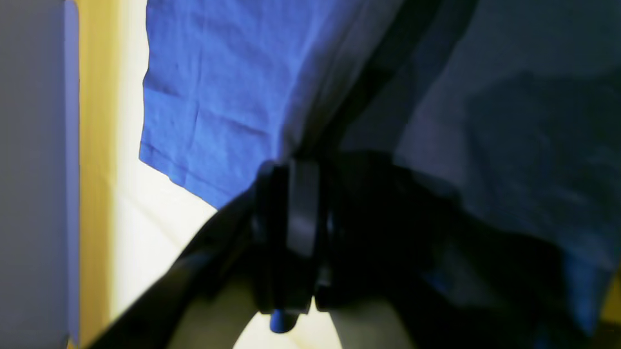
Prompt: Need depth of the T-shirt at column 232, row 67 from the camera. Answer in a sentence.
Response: The depth at the T-shirt at column 232, row 67 is 7.9 inches.

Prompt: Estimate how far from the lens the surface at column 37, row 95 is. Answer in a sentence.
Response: The surface at column 37, row 95 has a depth from the camera of 15.6 inches.

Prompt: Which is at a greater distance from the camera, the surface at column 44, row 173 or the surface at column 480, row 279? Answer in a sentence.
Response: In this photo, of the surface at column 44, row 173 and the surface at column 480, row 279, the more distant one is the surface at column 44, row 173.

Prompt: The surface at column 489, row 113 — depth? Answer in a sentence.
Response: The distance from the camera to the surface at column 489, row 113 is 5.0 inches.

